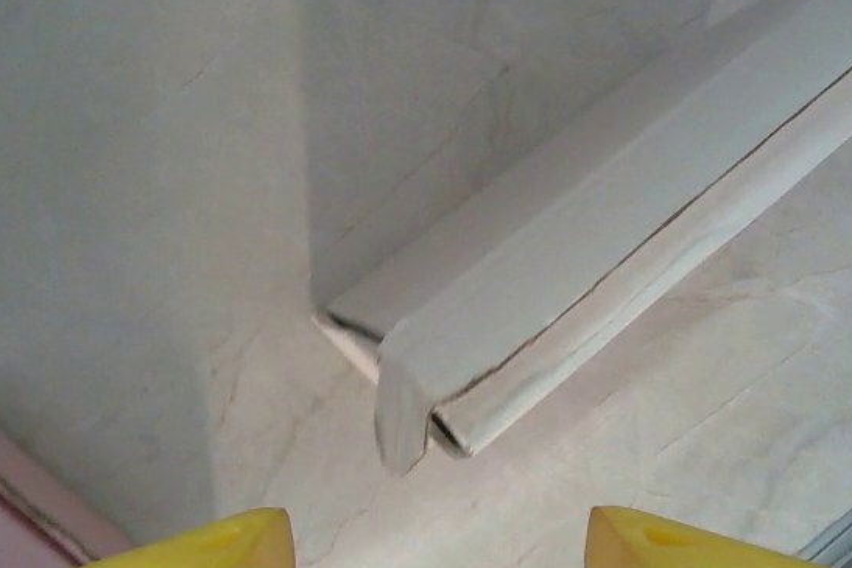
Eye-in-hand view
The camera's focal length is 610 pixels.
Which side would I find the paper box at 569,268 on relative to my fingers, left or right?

Hmm, right.

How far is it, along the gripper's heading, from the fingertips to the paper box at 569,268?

Approx. 0.042 metres.

